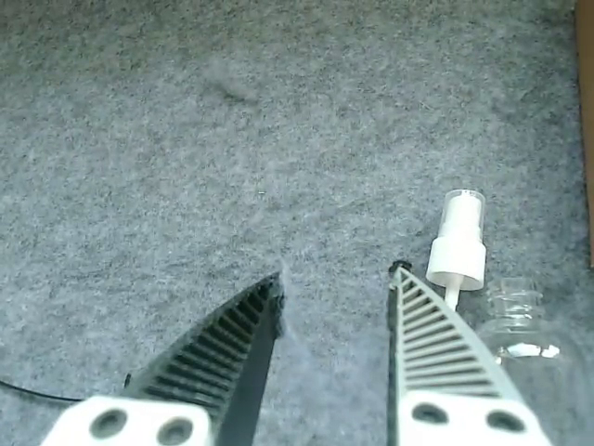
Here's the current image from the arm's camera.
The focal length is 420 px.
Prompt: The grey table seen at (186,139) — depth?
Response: 238 mm.

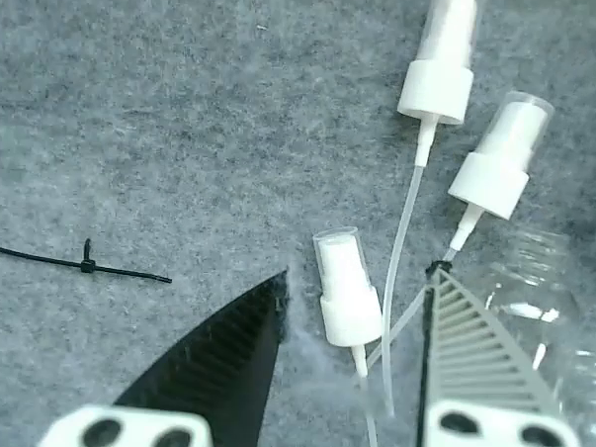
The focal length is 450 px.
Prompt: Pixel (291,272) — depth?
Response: 179 mm.

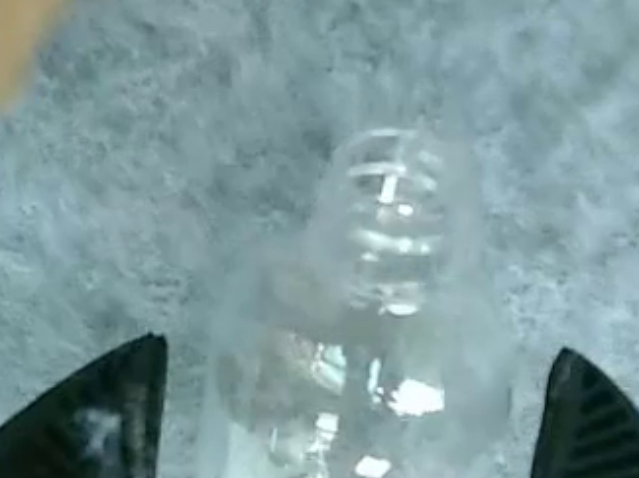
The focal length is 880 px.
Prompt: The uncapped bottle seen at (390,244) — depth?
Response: 134 mm.

